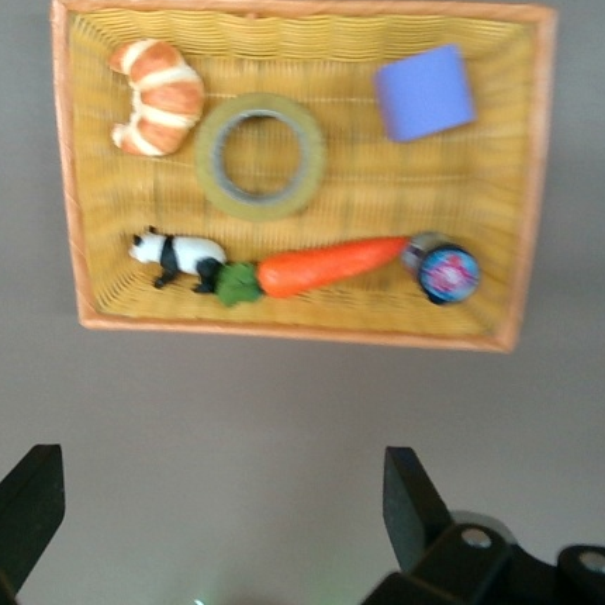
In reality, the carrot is 3 centimetres wide.
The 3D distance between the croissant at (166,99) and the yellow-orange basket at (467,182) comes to 28 centimetres.
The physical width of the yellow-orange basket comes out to 28 centimetres.
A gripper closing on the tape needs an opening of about 11 centimetres.
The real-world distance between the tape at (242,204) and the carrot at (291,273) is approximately 8 centimetres.
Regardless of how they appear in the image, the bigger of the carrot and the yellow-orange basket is the yellow-orange basket.
